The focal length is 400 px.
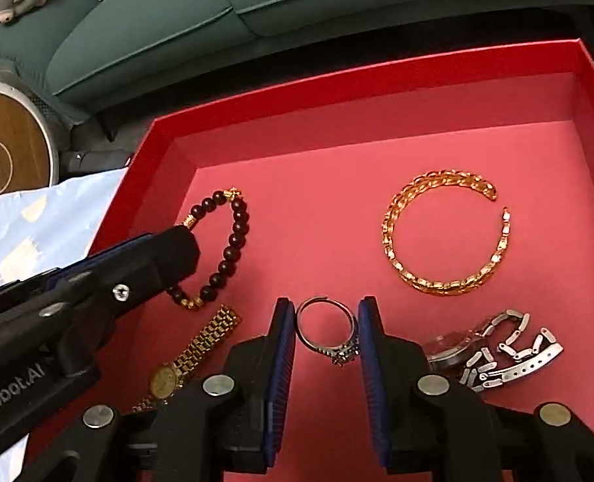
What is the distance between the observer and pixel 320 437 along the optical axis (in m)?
0.14

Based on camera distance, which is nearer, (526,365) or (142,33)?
(526,365)

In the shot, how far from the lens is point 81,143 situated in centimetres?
137.7

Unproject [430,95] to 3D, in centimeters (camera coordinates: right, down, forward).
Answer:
(6.3, -6.9, 17.4)

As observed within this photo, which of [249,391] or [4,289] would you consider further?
[4,289]

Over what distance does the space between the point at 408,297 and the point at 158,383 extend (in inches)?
4.90

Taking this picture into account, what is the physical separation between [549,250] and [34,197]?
0.47 metres

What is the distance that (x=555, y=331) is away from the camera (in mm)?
124

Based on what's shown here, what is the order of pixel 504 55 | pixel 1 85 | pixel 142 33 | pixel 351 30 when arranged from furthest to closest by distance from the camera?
pixel 1 85 > pixel 142 33 > pixel 351 30 > pixel 504 55

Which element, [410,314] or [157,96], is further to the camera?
[157,96]

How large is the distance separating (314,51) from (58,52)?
2.506ft

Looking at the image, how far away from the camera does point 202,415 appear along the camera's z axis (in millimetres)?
72

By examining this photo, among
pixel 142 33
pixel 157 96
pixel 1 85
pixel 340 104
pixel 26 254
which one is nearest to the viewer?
pixel 340 104

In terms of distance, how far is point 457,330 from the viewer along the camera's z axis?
143 mm

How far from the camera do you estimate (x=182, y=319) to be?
0.20m

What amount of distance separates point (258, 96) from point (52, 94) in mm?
1142

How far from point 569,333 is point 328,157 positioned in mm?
152

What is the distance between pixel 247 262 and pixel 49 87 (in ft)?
3.80

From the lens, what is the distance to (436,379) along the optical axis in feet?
0.26

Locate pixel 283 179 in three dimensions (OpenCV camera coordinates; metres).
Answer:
(-0.008, -0.035, 0.225)

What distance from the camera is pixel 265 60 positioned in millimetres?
1095

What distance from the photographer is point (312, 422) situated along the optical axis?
15.0cm

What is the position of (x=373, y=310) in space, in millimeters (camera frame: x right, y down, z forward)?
(22, 20, 114)
